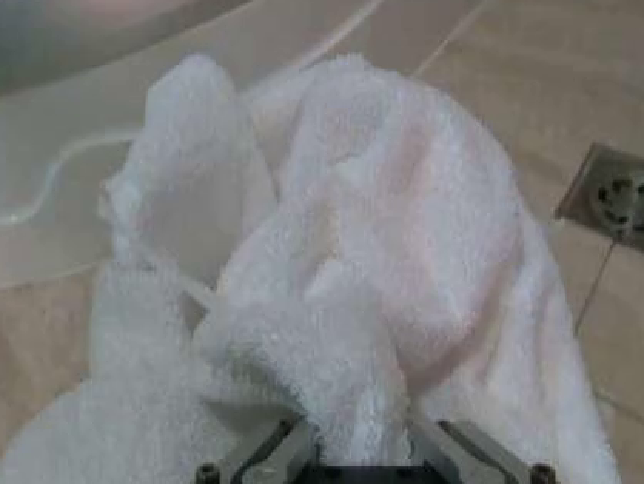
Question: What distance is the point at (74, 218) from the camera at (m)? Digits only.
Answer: 0.46

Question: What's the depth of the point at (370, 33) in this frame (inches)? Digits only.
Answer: 22

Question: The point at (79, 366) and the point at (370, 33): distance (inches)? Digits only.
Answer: 15

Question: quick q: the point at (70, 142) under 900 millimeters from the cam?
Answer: yes

